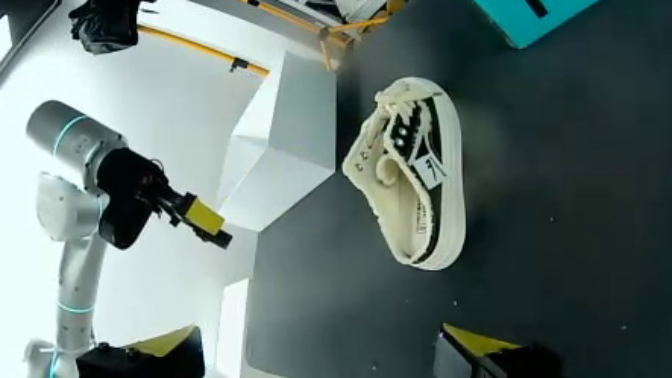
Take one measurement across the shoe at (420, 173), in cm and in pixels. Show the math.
Physical span ~ 12.9 cm
Opposite edges: (348, 177), (462, 172)
Apparent span = sqrt((462 - 348)**2 + (177 - 172)**2) = 114 px
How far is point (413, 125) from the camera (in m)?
0.33
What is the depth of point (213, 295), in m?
1.59
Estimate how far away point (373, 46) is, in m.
0.59
